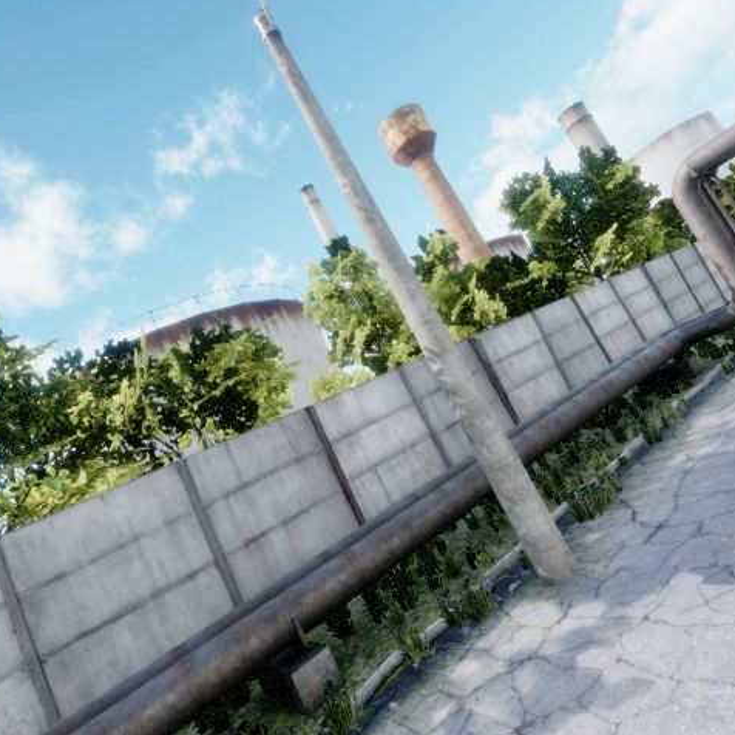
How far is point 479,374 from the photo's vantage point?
550 inches

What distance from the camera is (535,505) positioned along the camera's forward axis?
20.5 ft

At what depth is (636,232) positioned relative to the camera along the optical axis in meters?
23.0

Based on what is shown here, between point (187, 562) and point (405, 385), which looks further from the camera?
point (405, 385)

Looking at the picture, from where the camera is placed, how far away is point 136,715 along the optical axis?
5125 millimetres

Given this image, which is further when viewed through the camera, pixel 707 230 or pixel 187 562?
pixel 707 230

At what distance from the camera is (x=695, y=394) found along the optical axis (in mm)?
11830

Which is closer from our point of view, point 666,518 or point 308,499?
point 666,518

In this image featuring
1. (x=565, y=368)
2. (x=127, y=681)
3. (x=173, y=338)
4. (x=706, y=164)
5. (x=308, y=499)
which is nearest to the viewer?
(x=127, y=681)

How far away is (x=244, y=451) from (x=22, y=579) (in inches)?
154

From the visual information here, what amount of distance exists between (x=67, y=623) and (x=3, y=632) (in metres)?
0.80

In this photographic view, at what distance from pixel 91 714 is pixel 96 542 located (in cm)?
274

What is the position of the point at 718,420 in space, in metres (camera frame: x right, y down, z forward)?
(6.40, 0.95, 9.28)

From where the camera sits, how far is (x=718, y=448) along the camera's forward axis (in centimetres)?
796

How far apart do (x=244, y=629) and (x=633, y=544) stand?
4855 millimetres

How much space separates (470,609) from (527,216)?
63.0 feet

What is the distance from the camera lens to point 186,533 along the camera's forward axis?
8.61 metres

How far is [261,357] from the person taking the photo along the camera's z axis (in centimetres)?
1376

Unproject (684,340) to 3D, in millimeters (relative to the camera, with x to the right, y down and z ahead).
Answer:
(8905, -786, 14207)

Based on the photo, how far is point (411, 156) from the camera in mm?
73152

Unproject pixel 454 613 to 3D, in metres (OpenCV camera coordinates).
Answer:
(1.06, 3.00, 6.17)

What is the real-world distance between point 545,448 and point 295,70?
7901mm

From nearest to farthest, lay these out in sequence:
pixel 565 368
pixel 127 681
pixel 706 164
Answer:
pixel 127 681 < pixel 706 164 < pixel 565 368
